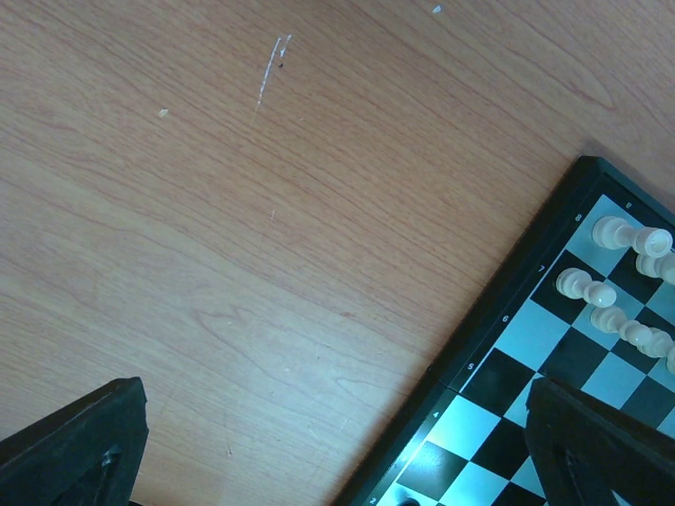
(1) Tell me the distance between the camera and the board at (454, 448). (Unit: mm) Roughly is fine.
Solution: 233
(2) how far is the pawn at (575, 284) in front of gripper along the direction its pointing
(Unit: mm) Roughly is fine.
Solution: 110
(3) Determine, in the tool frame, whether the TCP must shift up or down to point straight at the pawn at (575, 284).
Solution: down
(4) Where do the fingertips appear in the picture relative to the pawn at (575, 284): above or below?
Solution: below
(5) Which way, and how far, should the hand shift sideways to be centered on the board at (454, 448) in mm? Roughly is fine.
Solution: 67 to the right
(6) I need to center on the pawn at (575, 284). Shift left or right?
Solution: right
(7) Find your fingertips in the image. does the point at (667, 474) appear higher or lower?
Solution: lower
